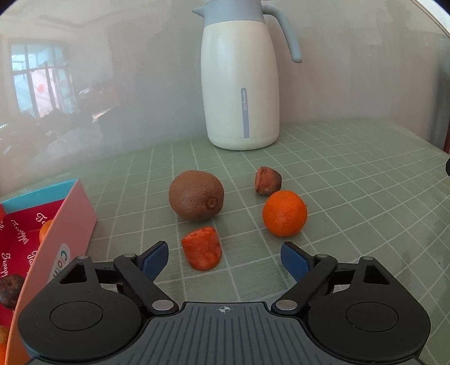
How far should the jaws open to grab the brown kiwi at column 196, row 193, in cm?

5.1

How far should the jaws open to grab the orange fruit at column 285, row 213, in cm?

3.8

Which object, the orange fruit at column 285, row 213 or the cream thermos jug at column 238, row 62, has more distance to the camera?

cream thermos jug

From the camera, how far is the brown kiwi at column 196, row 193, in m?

0.178

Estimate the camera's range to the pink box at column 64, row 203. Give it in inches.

5.8

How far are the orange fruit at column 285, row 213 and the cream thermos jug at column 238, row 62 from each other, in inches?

8.7

